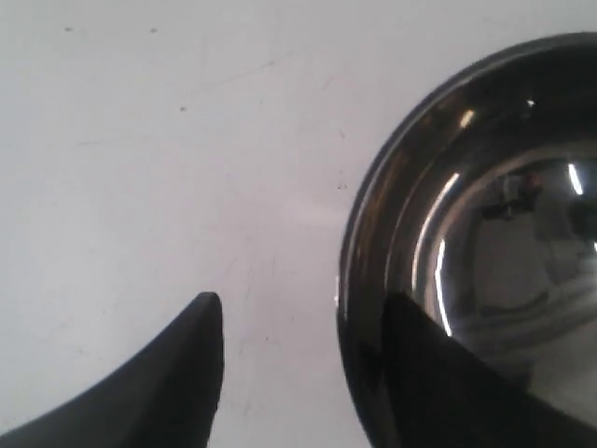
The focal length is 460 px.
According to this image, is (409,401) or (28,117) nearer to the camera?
(409,401)

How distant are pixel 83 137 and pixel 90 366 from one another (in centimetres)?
8.1

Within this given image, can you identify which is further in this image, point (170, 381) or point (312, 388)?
point (312, 388)

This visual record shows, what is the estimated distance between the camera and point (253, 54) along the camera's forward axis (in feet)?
0.59

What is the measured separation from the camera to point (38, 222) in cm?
16.4

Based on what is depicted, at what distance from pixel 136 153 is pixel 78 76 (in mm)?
37

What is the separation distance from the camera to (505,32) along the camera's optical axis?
0.19 meters

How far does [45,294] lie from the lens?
16.0 centimetres

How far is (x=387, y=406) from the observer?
4.37 inches

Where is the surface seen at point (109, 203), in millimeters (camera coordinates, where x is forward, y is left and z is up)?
(167, 68, 0)

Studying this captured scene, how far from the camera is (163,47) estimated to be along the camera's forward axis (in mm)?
178

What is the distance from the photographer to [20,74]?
173mm

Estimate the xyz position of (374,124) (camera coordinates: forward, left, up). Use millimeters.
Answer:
(180, -30, 31)

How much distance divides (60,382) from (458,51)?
191 millimetres

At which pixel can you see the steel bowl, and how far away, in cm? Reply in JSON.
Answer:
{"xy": [485, 234], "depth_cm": 13.8}

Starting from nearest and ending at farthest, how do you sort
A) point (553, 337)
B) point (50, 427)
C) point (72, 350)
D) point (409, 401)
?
point (50, 427) → point (409, 401) → point (553, 337) → point (72, 350)

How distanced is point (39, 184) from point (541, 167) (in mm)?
167

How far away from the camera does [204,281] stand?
0.541ft
